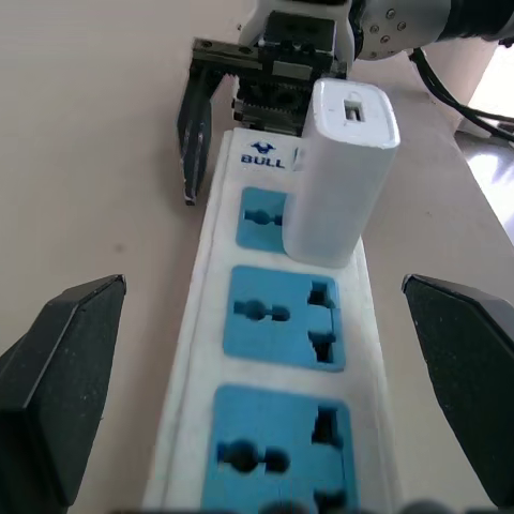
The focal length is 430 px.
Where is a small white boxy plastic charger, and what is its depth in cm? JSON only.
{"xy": [350, 136], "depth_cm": 11.3}
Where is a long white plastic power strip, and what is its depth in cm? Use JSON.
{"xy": [203, 368], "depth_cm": 11.4}
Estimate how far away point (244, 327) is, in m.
0.123
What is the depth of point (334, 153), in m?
0.114
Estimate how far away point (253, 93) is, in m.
0.225
